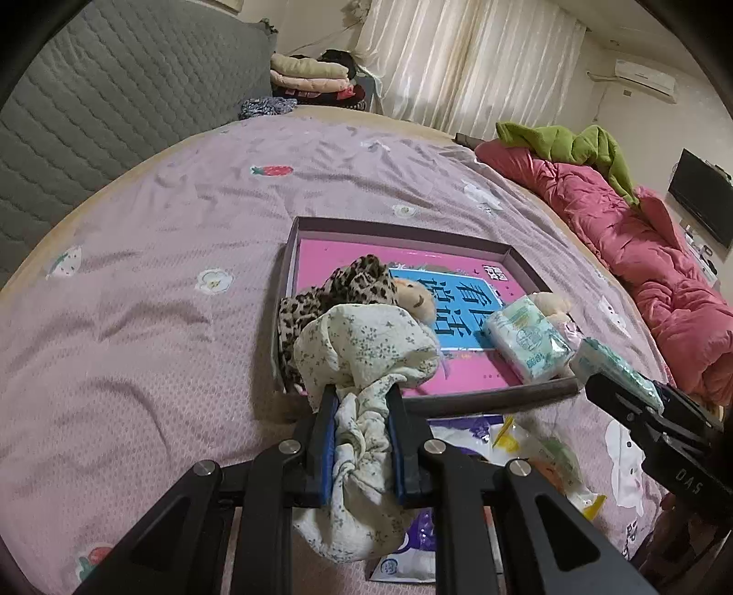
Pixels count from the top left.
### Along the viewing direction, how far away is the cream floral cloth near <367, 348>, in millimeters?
About 106 mm

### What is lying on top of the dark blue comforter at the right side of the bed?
The comforter is pink; a green cloth lies on it.

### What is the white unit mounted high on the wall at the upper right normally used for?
Cooling or heating the room.

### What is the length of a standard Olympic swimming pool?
Fifty metres.

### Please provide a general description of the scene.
A bed with a patterned pale purple sheet and a grey quilted headboard fills most of the view. A shallow box with a pink and blue interior rests on it, holding cloth items and packets, while a gripper holds a cream floral cloth in front. Bedding, light curtains and a wall-mounted screen can be seen in the background.

